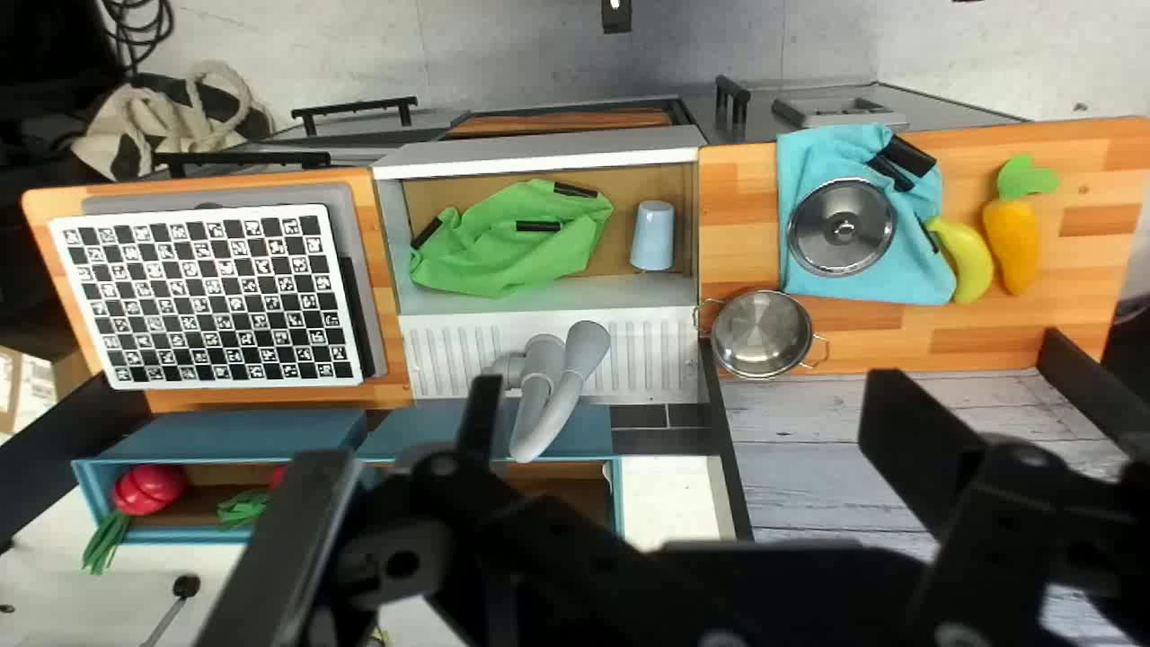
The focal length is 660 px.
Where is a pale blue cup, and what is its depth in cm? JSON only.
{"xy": [652, 235], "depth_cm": 72.1}
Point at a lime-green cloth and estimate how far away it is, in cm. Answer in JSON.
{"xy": [512, 238], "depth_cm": 74.4}
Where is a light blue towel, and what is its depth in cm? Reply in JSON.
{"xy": [908, 261], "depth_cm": 63.5}
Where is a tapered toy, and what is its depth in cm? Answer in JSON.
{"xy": [1012, 243], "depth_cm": 60.0}
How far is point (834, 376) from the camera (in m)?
0.704
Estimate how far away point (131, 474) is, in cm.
76.1
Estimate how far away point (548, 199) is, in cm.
72.7
